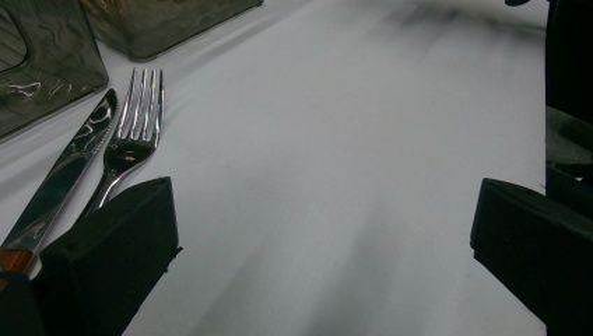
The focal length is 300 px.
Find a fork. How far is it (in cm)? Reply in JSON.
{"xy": [130, 149], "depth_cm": 15.9}
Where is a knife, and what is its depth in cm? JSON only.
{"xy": [23, 240], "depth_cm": 11.8}
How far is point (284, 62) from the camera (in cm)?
23.4
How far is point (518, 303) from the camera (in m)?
0.14
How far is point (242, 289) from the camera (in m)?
0.12
